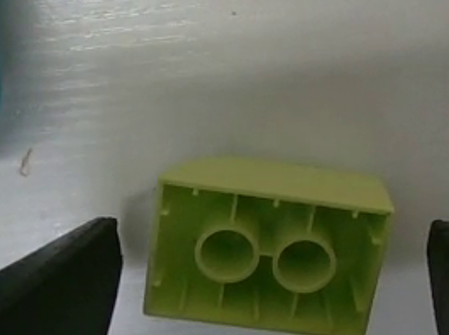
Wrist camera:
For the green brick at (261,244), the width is 46 millimeters.
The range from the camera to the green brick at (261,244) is 136 millimeters.
